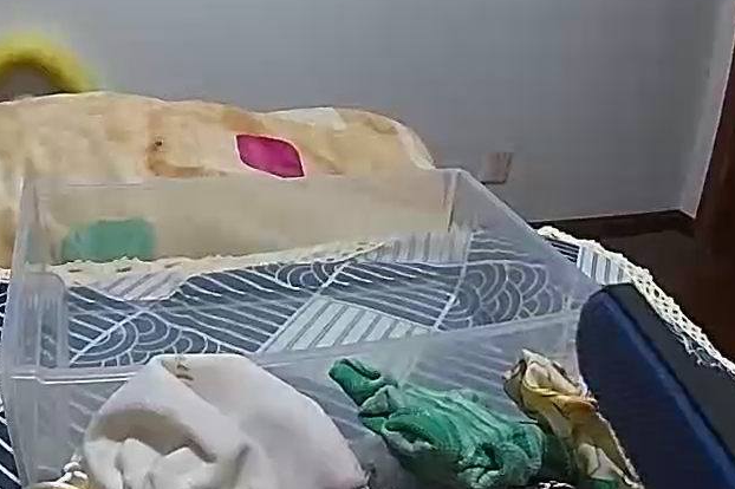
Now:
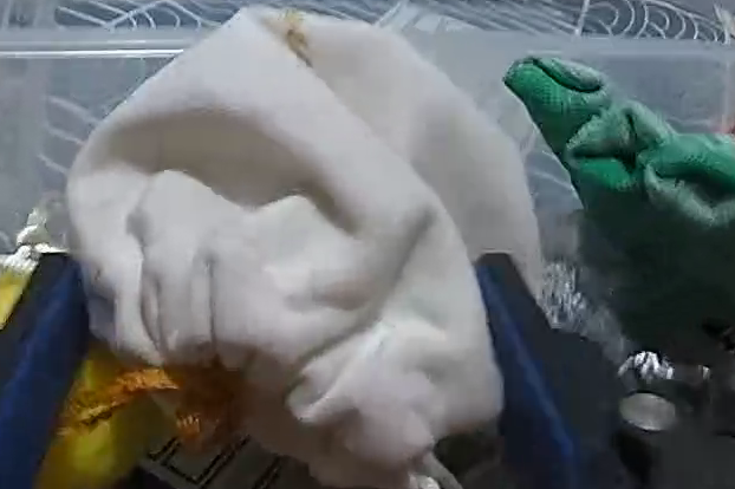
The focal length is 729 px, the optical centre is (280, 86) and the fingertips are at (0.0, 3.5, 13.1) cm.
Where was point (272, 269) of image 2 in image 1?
[177, 479]
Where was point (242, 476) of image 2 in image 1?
out of view
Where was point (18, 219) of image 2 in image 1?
[61, 460]
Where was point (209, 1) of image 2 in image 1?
[175, 309]
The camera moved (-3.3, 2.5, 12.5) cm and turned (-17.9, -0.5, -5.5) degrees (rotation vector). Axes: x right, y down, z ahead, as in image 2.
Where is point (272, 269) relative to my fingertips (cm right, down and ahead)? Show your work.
Match in image 1: (177, 479)
Lens distortion: too large to triangulate
Depth ≈ 8.8 cm
Right of the camera = (x - centre x) * depth / focal length = (272 - 280) * 8.8 / 729 = -0.1 cm
Down from the camera = (y - centre y) * depth / focal length = (269 - 86) * 8.8 / 729 = 2.2 cm
Offset = (right, down, depth) - fingertips = (-0.1, 2.2, 8.8) - (0.0, 3.5, 13.1) = (-0.1, -1.3, -4.3) cm
Between the fingers? no
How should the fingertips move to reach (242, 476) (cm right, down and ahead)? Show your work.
Match in image 1: out of view, so can't triangulate
Depth ≈ 13.2 cm
Right of the camera ≈ -0.8 cm
Down from the camera ≈ 7.9 cm
Offset = (right, down, depth) - fingertips = (-0.8, 7.9, 13.2) - (0.0, 3.5, 13.1) = (-0.8, 4.4, 0.1) cm
Between the fingers? no
